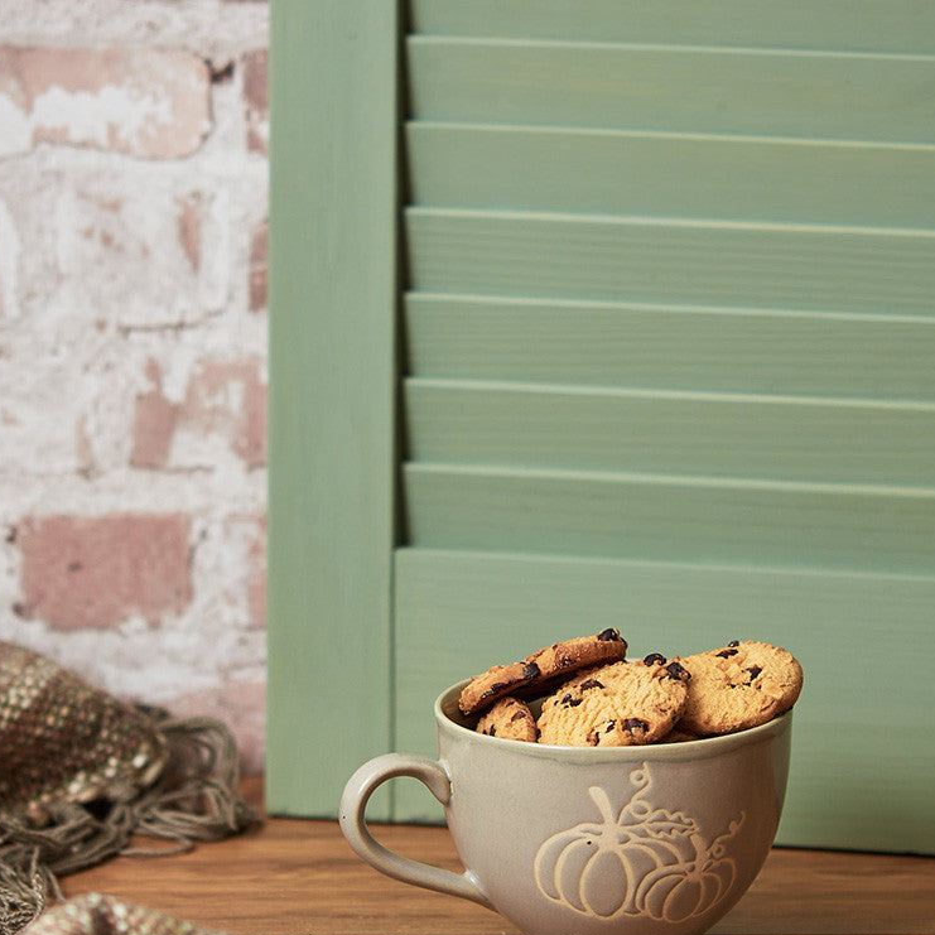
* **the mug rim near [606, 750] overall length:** 11.8 centimeters.
